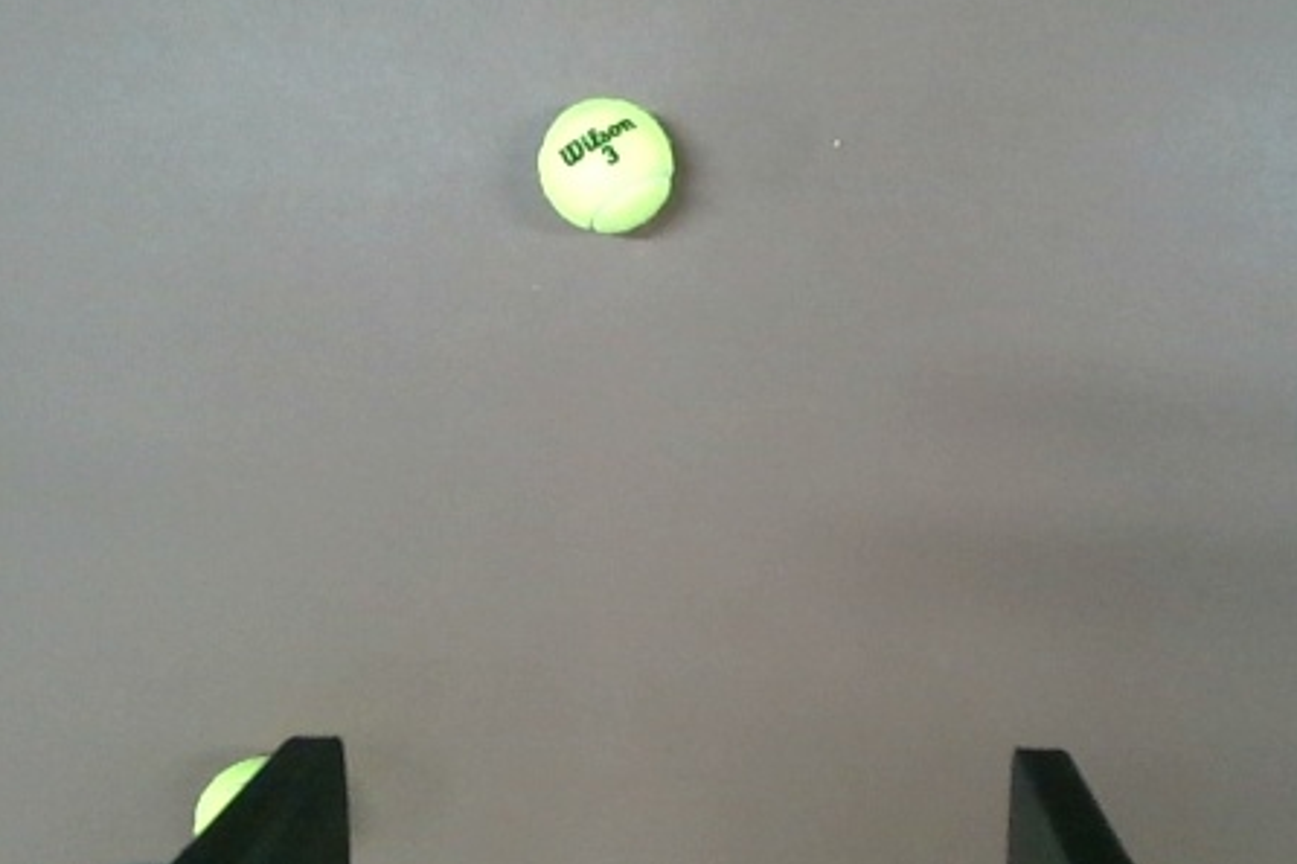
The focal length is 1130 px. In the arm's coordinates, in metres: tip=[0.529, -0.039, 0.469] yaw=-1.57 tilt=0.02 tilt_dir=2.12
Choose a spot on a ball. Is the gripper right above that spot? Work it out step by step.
Ball: pixel (609, 167)
Where the gripper would land: (748, 413)
Gap right in the picture ≈ -0.065 m
Gap up in the picture ≈ 0.131 m
Picture right, in the arm's axes = (cos(yaw), sin(yaw)) = (cos(-1.57), sin(-1.57)) = (0.001, -1.000)
Picture up, in the arm's axes = (-sin(yaw), cos(yaw)) = (1.000, 0.001)
Move = gap right × picture right + gap up × picture up = -0.065 × (0.001, -1.000) + 0.131 × (1.000, 0.001) = (0.131, 0.065) m
Goal = tip + move = (0.529, -0.039) + (0.131, 0.065) = (0.660, 0.026) m
Length of the move = √(0.131² + 0.065²) = 0.146 m
Lined up (within 0.02 m)? 0.146 ≥ 0.02, so no
